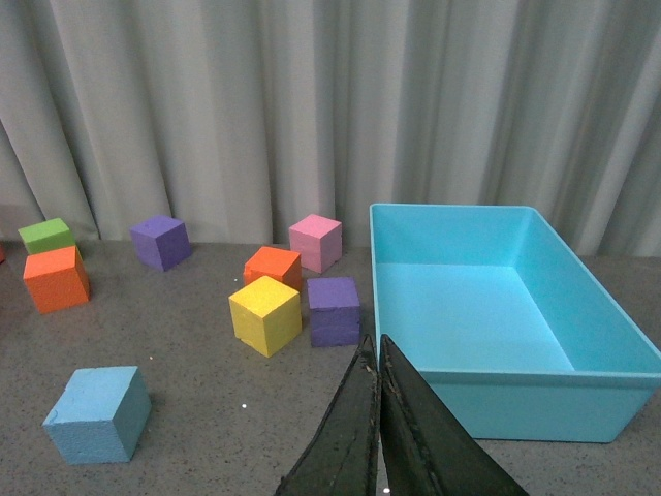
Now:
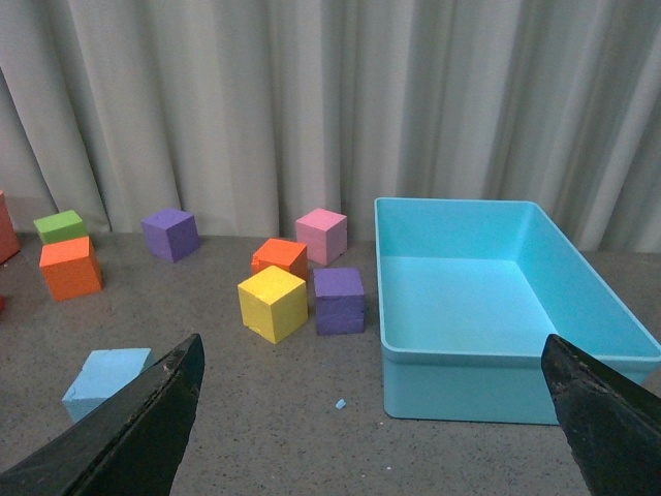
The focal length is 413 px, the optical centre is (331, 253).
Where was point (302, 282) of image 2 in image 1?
[295, 293]
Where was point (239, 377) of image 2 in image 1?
[230, 393]
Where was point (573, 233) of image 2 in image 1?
[572, 236]
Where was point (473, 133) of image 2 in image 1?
[470, 137]
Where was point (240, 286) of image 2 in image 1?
[231, 298]
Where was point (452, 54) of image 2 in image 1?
[448, 55]
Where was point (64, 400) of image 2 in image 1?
[45, 424]
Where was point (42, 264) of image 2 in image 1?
[26, 275]
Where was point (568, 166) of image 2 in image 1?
[566, 170]
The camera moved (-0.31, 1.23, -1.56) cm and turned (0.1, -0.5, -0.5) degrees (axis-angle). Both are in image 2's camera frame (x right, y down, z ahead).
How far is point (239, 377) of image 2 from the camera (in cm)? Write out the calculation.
In image 1: (230, 393)
Lens distortion: small
Corrected for the turn = (230, 393) rotated by (-0.1, 0.5, 0.5) degrees = (233, 393)
Shift in y = 393 − 377 = 16 px
Pixels from centre = 393 − 253 = 140 px
Depth = (focal length × move down − pixels from centre × move ahead) ÷ shift = (413 × 1.23 − 140 × (-1.56)) ÷ 16 = (507.99 − (-218.4)) ÷ 16 = 726.39 ÷ 16 = 45.4 cm
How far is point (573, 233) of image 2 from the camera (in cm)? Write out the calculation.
In image 1: (572, 236)
Lens distortion: small
Corrected for the turn = (572, 236) rotated by (-0.1, 0.5, 0.5) degrees = (577, 239)
Shift in y = 239 − 233 = 6 px, too small to triangulate
Estimated depth ≈ 72.2 cm
